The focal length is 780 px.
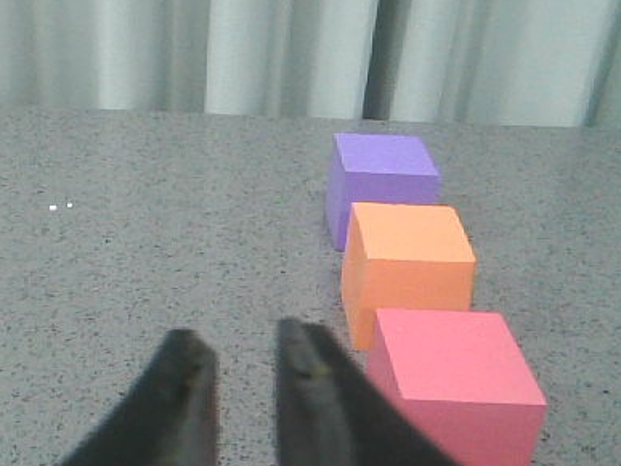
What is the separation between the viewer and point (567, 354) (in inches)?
17.97

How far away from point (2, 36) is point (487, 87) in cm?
45.4

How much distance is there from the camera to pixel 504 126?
2.397 ft

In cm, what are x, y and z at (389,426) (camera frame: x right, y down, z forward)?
(0.9, 2.1, 8.9)

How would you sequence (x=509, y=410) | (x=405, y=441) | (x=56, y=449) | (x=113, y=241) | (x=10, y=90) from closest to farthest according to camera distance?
1. (x=405, y=441)
2. (x=509, y=410)
3. (x=56, y=449)
4. (x=113, y=241)
5. (x=10, y=90)

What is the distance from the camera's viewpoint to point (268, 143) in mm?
654

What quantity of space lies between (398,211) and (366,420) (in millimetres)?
366

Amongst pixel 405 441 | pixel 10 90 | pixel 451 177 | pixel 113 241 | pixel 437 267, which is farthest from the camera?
pixel 10 90

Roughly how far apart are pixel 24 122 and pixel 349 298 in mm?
345

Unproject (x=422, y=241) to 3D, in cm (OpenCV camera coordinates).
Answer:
(5.9, 0.4, 42.5)

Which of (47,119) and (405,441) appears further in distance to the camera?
(47,119)

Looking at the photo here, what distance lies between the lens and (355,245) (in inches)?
17.31

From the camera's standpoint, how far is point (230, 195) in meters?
0.57

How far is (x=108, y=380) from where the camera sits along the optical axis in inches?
15.56

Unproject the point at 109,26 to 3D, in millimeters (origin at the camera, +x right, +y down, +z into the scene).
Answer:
(-171, -177, 656)

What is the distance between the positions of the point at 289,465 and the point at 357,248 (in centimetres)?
33.0

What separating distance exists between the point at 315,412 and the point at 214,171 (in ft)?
1.71

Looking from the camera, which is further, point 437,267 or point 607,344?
point 607,344

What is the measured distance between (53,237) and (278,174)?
0.18 meters

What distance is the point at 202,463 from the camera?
0.323 ft

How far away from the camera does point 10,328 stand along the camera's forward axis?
42.1 cm

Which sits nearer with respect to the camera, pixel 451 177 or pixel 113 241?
pixel 113 241

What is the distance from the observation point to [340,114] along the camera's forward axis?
73.5 cm
